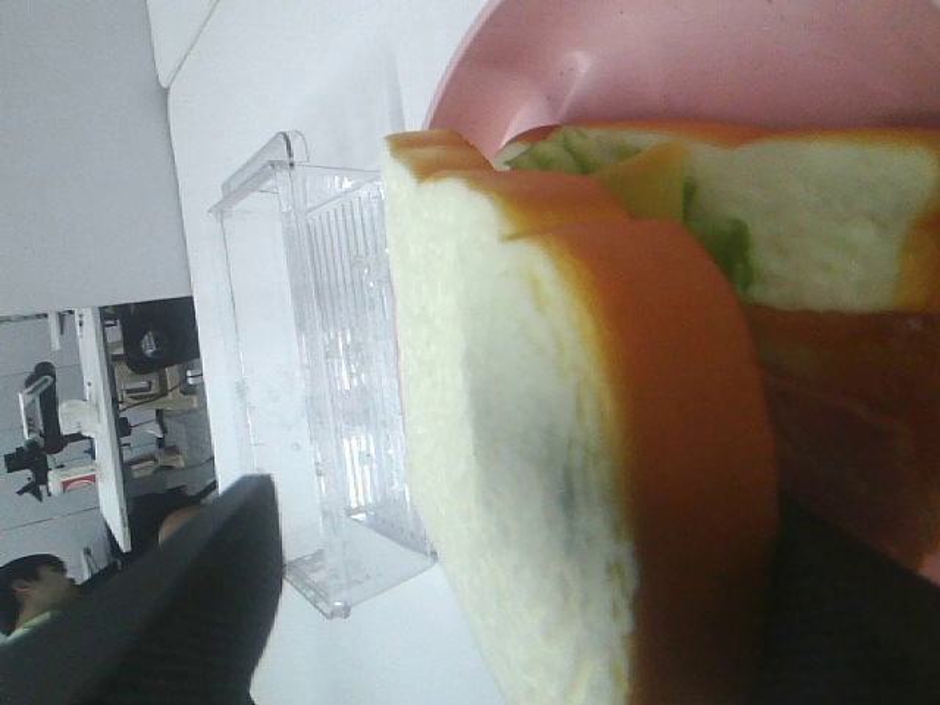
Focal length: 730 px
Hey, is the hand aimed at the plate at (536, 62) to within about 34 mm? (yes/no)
No
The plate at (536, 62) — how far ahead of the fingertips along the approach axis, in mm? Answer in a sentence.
I'd say 107 mm.
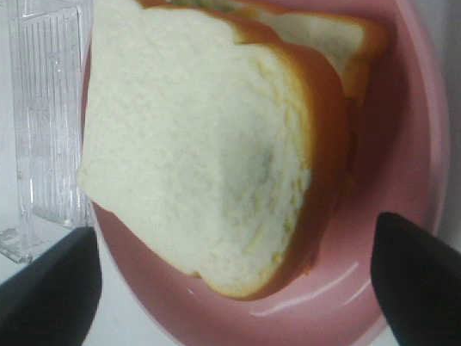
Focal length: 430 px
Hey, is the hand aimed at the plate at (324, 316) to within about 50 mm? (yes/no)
No
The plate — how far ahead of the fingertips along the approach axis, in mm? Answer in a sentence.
I'd say 41 mm.
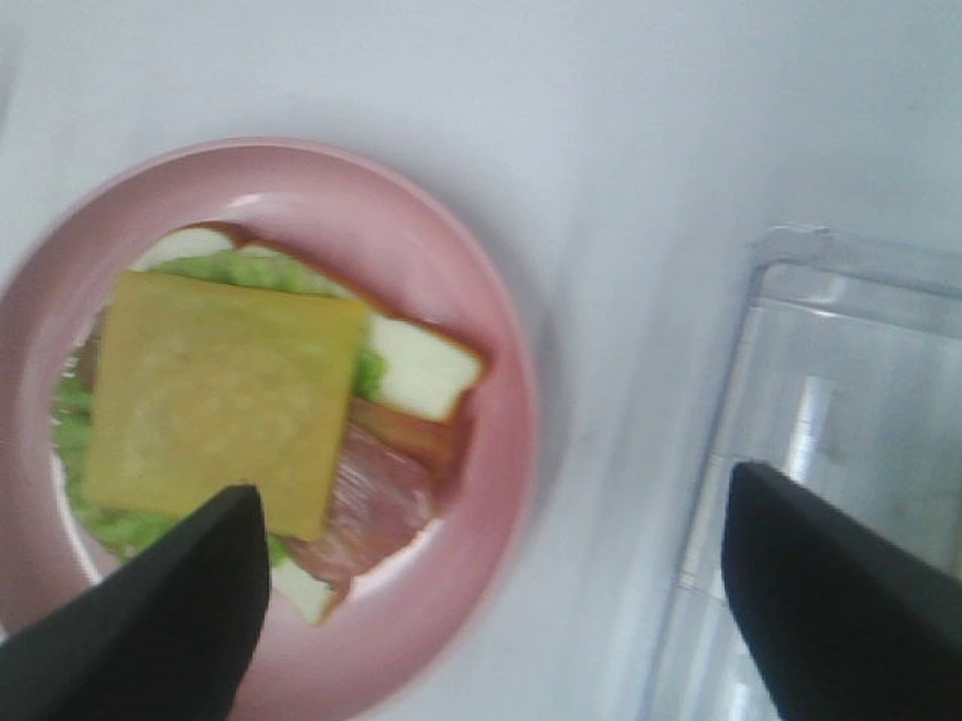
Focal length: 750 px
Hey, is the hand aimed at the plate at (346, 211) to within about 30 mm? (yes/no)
No
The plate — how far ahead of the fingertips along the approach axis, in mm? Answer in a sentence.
I'd say 174 mm.
